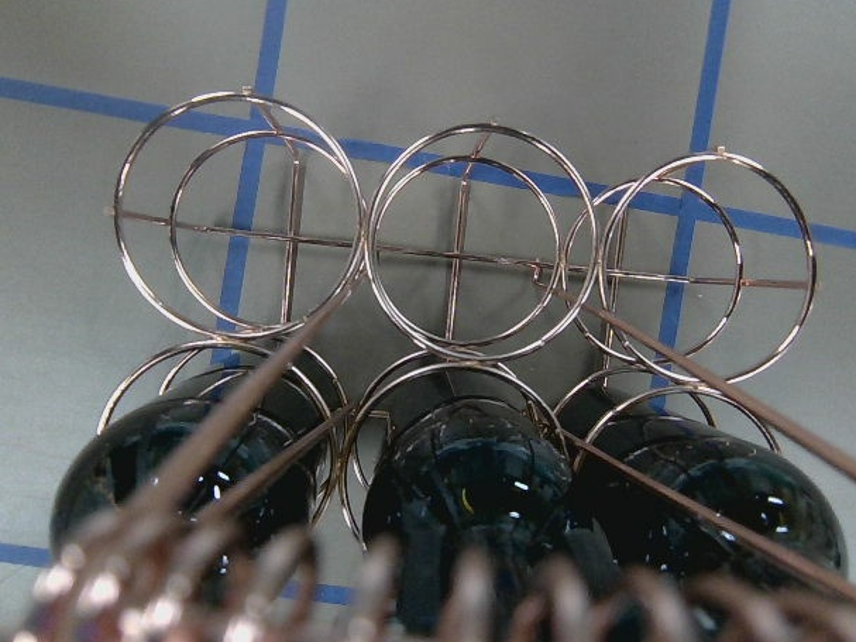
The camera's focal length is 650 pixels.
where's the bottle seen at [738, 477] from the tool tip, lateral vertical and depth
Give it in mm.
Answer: Approximately 80 mm right, 6 mm up and 52 mm forward.
